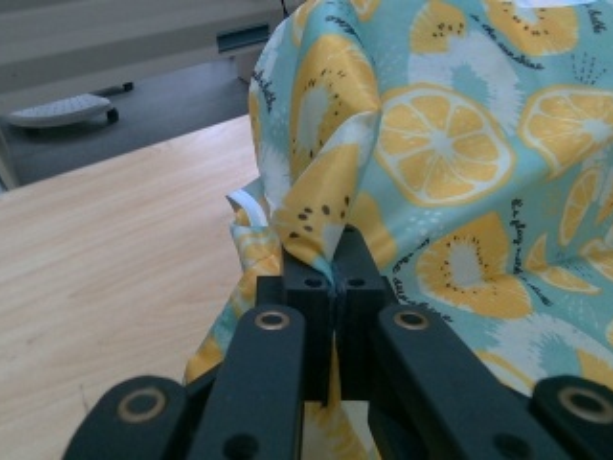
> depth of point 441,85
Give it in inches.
6.2 inches
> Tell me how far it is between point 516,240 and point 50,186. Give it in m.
0.427 metres
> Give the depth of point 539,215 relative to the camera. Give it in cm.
17.1 centimetres
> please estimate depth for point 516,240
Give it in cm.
16.9 centimetres
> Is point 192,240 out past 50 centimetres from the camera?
No
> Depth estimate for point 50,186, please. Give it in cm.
41.2 centimetres
